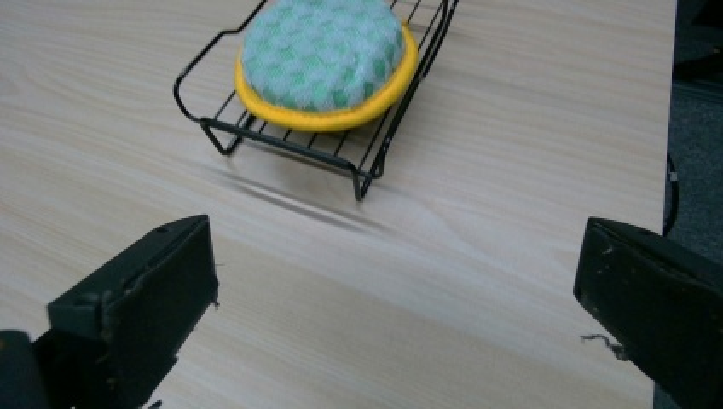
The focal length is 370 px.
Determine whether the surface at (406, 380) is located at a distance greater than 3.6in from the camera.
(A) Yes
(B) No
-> A
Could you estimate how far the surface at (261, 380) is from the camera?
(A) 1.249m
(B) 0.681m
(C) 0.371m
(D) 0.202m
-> D
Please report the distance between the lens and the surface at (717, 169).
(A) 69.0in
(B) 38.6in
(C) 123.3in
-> B
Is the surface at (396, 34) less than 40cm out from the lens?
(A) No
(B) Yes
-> B
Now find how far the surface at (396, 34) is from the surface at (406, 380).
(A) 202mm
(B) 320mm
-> A
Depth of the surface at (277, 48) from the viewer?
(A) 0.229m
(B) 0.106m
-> A
